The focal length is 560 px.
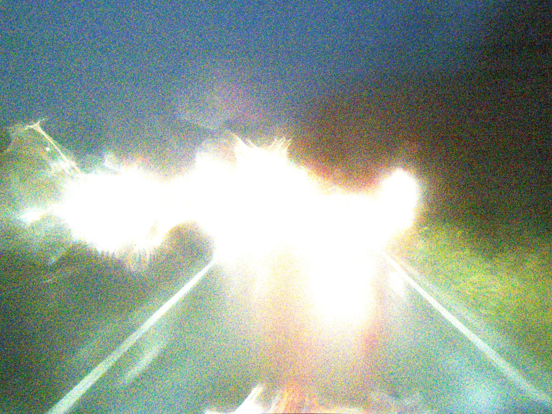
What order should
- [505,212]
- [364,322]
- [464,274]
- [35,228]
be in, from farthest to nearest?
[35,228]
[505,212]
[364,322]
[464,274]

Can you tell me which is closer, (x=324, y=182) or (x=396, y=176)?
(x=324, y=182)

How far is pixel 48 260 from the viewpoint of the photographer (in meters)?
15.0

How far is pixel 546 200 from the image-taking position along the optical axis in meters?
16.9

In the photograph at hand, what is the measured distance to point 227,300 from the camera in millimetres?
8836

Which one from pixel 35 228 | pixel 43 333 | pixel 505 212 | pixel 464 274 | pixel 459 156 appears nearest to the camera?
pixel 43 333

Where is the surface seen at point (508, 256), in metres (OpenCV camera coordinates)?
(5.03, 1.01, 11.84)

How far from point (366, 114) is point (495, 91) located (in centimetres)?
806

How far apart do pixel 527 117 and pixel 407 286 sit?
12.4 meters

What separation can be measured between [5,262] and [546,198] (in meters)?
15.4

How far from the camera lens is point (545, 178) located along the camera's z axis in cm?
1926

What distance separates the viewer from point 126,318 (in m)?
7.67

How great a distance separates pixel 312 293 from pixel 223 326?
934 cm

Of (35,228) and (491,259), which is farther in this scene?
(35,228)

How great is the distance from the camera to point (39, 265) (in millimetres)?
14170

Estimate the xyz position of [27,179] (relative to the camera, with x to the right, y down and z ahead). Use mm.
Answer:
(-15818, -1684, 36298)

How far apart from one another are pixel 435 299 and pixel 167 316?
4373 mm

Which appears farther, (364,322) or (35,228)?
(35,228)

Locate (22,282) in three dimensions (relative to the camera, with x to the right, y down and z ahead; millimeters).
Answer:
(-5237, 1485, 11806)

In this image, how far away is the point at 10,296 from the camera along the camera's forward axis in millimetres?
10409

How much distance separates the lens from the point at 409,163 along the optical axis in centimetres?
3231

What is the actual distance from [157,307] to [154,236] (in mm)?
19839

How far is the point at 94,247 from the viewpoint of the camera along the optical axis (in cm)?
2028
